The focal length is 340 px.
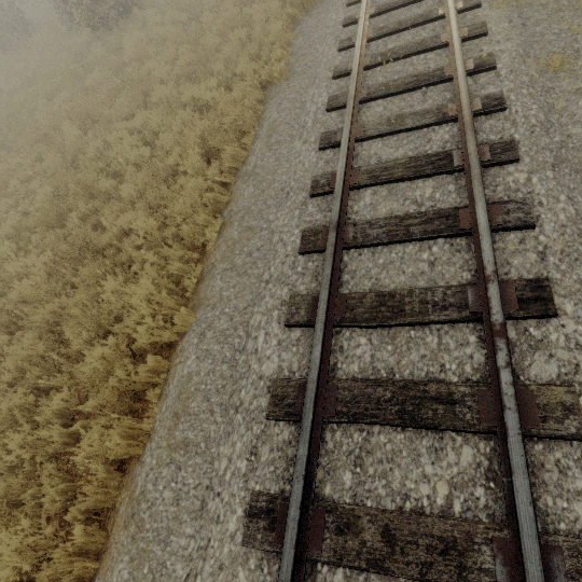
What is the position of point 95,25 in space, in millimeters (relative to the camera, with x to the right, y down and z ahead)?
(-8588, -11702, 16560)

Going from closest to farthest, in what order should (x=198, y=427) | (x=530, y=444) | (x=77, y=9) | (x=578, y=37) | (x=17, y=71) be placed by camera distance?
(x=530, y=444)
(x=198, y=427)
(x=578, y=37)
(x=77, y=9)
(x=17, y=71)

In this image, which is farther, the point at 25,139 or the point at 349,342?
the point at 25,139

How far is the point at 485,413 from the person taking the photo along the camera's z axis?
8.24 feet

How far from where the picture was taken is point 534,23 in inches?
211

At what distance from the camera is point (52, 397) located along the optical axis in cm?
527

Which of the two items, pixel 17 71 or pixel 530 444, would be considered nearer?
pixel 530 444

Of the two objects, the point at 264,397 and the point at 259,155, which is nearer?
the point at 264,397

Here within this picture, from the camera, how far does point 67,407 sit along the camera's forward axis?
5.01 m

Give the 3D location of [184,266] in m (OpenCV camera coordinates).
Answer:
(-1.69, -0.37, 5.72)

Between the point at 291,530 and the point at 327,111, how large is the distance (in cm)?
580

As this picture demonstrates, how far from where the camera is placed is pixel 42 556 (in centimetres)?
411

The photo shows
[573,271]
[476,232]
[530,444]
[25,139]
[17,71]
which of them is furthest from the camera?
[17,71]

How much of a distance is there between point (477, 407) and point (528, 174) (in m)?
2.69

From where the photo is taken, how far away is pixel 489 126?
14.0 feet

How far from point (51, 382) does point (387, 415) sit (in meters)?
5.09

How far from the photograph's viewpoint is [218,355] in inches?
161

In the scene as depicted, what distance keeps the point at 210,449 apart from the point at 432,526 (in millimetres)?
2151

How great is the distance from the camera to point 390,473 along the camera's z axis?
259 centimetres

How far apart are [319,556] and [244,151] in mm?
6356

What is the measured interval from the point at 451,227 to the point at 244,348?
262 cm

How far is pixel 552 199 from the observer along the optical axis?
3.39 m

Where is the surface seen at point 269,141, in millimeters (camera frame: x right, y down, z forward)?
(-349, -2623, 6301)
